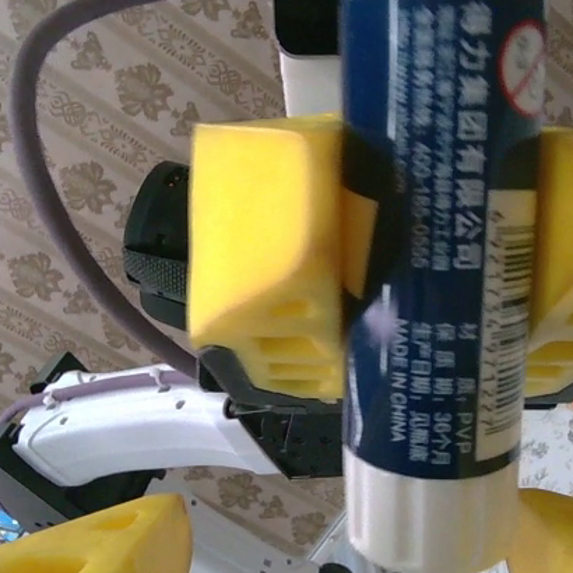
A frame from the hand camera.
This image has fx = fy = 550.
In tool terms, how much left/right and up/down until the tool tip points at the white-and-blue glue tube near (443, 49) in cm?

right: 1.0 and up: 7.2

